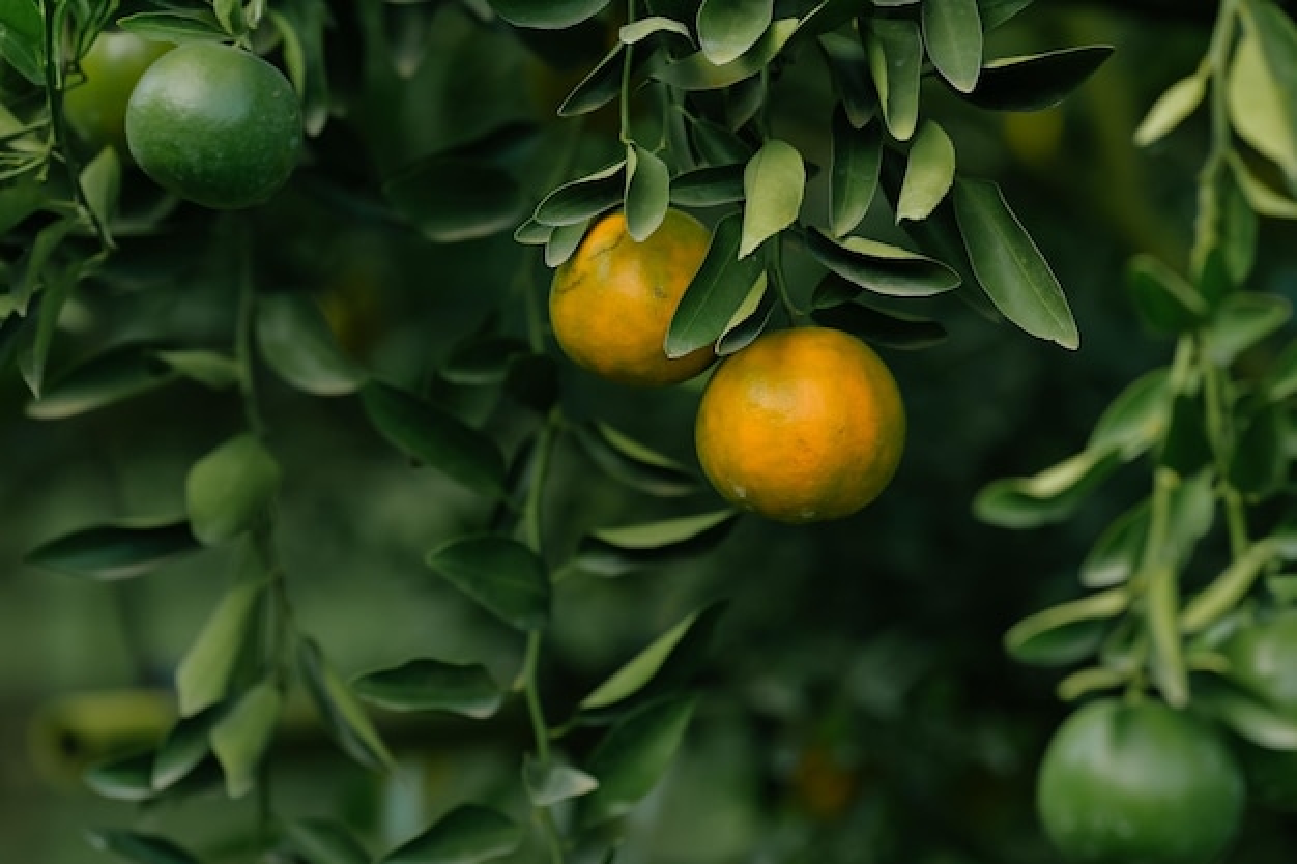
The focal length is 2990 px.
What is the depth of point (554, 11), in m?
0.967
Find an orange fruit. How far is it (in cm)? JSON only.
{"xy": [800, 425], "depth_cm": 96.7}
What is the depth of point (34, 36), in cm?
95.9
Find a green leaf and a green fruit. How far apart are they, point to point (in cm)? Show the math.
Green leaf: pixel (1012, 264), depth ≈ 95.1 cm
Green fruit: pixel (214, 125), depth ≈ 94.7 cm
Difference across the image ≈ 25.7 cm
Depth difference = 95.1 - 94.7 = 0.4 cm
Total distance = √(difference across the image² + depth difference²) = √(25.7² + 0.4²) = 25.7 cm
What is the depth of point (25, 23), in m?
0.956
